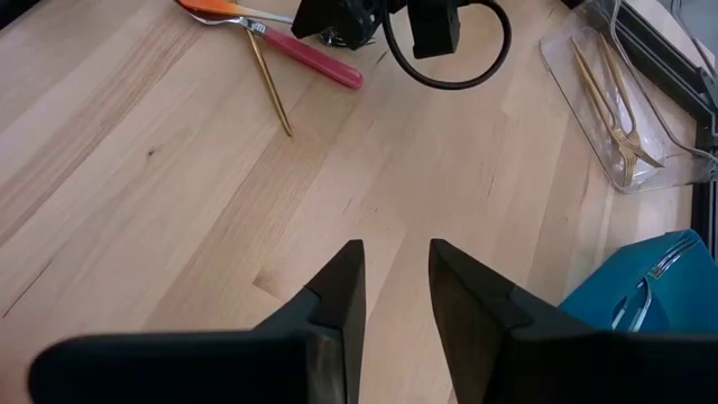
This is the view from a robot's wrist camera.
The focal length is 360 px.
Question: Please tell me the depth of pixel (680, 70) as seen from the camera.
Answer: roughly 56.0 cm

Question: Can you tell how far pixel (463, 277) is from the camera?
Answer: roughly 7.8 cm

Question: Estimate how far from the lens pixel (392, 313) is.
Answer: roughly 29.9 cm

Question: What's the z-distance of pixel (140, 54) from the camera?
Answer: roughly 27.5 cm

Question: What depth does the camera see pixel (263, 36) at?
Answer: roughly 31.3 cm

